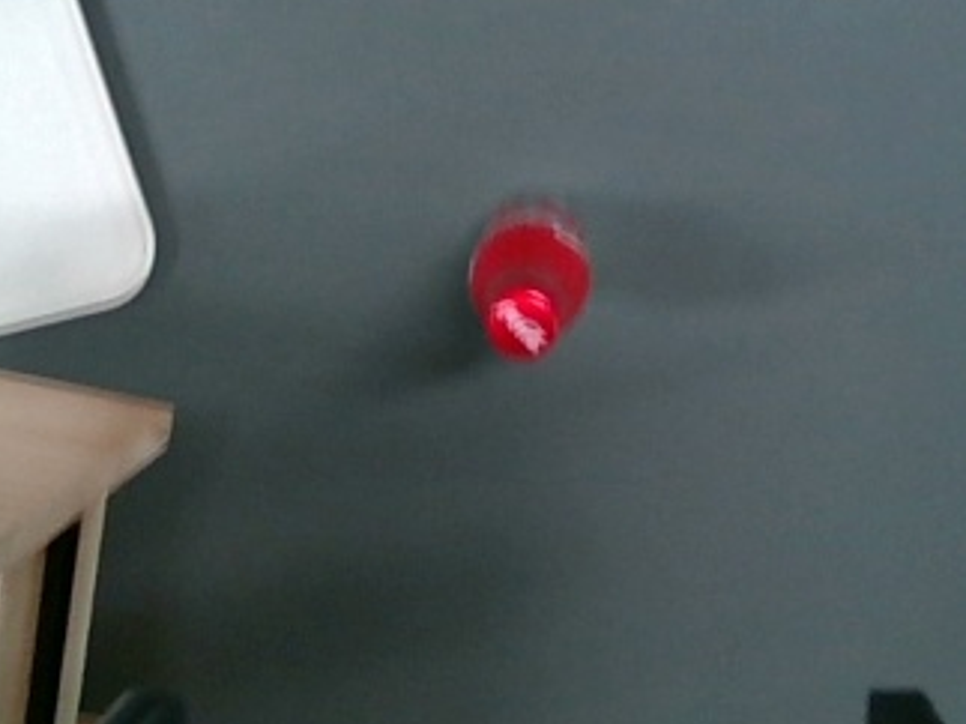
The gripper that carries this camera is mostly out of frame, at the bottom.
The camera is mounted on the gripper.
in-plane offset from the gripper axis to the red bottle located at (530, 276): left 1.4 cm, up 3.0 cm
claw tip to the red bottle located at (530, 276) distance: 30.9 cm
